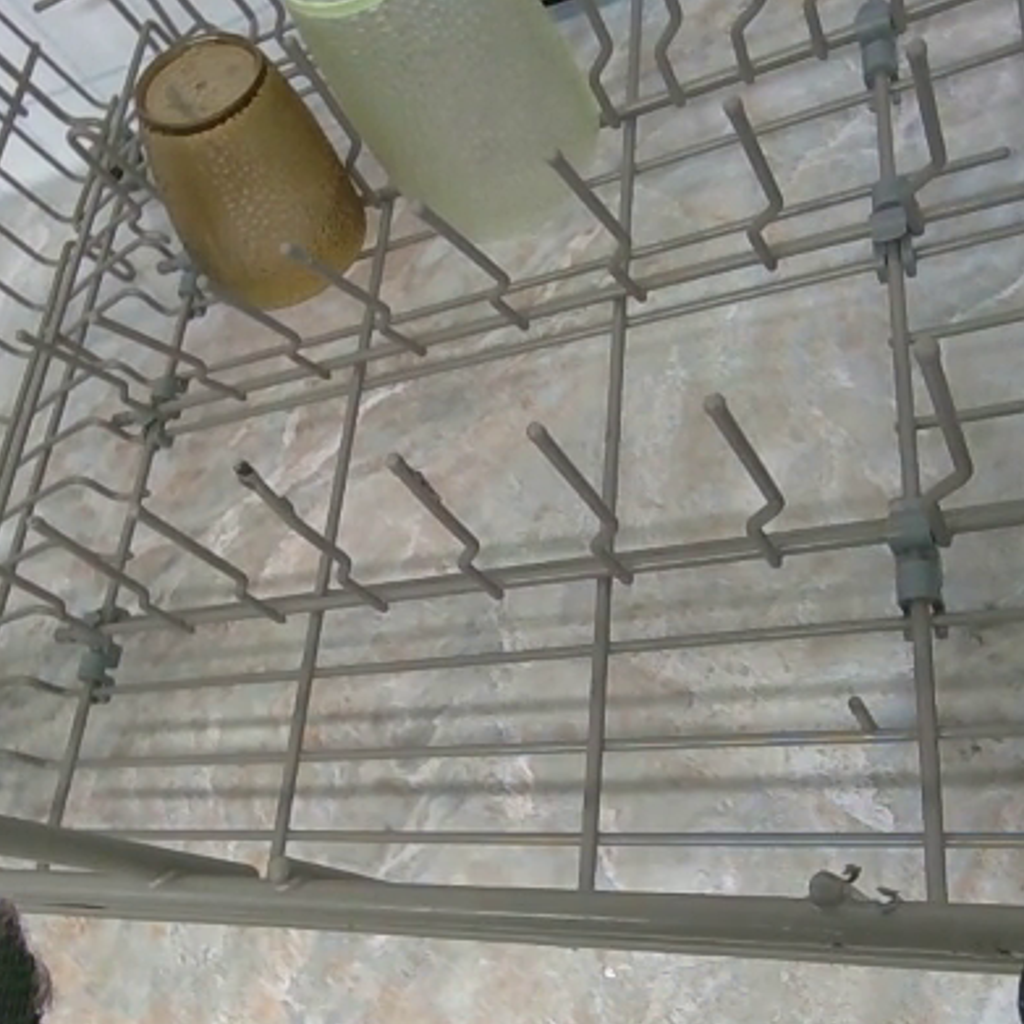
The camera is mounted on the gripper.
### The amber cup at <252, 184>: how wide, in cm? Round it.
Probably around 6 centimetres.

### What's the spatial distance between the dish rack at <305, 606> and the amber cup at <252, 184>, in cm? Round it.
16 centimetres

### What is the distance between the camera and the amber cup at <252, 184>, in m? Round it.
I'd estimate 0.37 metres.

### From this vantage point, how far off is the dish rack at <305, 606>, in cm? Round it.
40 centimetres.

